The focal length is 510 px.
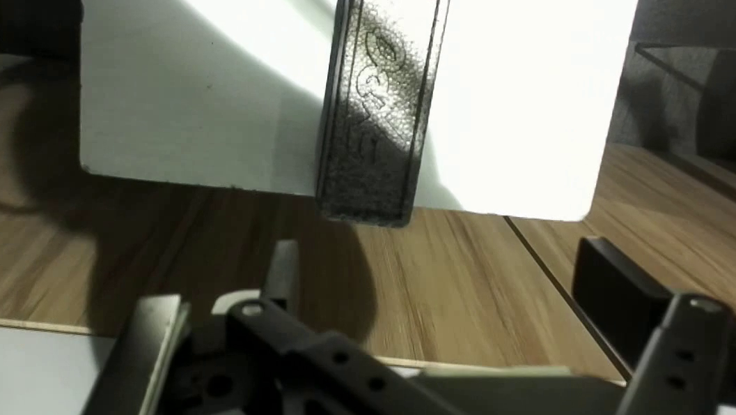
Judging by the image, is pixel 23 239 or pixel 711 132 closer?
pixel 23 239

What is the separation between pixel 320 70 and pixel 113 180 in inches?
16.63

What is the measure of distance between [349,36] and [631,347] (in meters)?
0.188

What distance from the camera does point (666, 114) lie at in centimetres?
109.3

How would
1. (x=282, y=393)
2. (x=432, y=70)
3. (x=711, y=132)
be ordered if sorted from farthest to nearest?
(x=711, y=132), (x=432, y=70), (x=282, y=393)

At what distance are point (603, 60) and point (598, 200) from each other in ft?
1.900

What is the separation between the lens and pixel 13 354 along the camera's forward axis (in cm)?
34.8

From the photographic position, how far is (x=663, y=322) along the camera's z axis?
0.111 meters

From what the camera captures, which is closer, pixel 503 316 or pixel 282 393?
pixel 282 393

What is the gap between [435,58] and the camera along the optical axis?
257 mm

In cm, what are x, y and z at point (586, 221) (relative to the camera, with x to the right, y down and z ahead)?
(30.0, 1.9, 71.5)

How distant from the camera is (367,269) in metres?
0.520

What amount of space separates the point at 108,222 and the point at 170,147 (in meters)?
0.280

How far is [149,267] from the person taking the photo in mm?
460

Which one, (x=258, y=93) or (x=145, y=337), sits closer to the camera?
(x=145, y=337)

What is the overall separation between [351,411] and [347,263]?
445 mm

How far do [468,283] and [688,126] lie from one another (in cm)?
85.6

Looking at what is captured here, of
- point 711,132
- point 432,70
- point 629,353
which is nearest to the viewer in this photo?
point 629,353

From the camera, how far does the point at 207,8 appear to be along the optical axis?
0.271 metres

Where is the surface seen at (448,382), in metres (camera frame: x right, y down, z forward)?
(0.015, 0.032, 0.095)

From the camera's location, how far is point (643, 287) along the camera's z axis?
129mm

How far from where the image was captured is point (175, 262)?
473 mm

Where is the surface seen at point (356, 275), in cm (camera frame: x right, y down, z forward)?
(-1.1, 6.7, 50.9)
